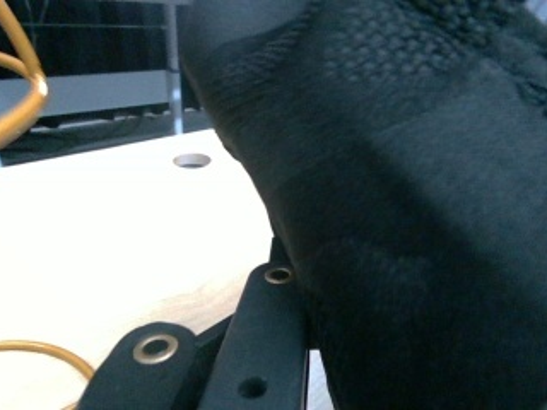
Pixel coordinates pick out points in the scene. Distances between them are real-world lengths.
The Euclidean distance from pixel (370,241) to pixel (4,113) measures 1802 millimetres.
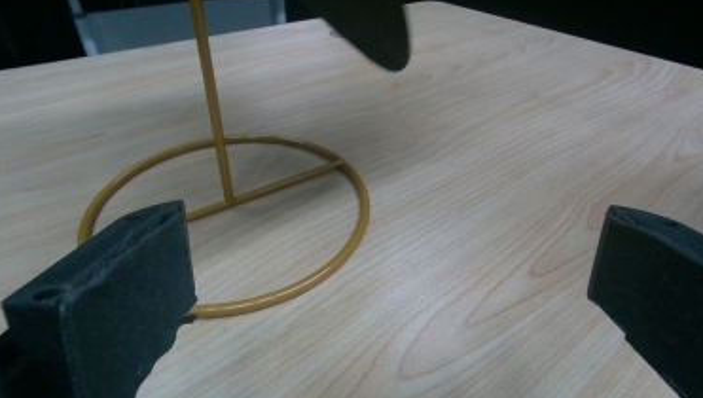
The Euclidean distance from pixel (546,334) to pixel (478,118) measures 213 millimetres.
